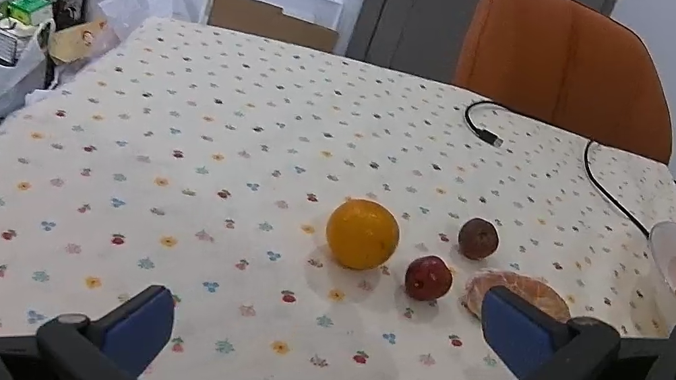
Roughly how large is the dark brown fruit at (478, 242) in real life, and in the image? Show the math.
Actual span ~ 2.7 cm
Edge pixels: (478, 217), (478, 260)
Span in the image = 260 - 217 = 43 px
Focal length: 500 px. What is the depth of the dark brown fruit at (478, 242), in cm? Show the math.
Depth = focal length * actual span / span in the image = 500 * 2.7 / 43 = 31.4 cm
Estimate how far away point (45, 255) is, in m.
0.207
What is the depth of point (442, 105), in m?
0.524
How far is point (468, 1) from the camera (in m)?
1.647
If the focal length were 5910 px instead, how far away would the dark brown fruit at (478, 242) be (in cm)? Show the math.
Depth = focal length * actual span / span in the image = 5910 * 2.7 / 43 = 371.1 cm
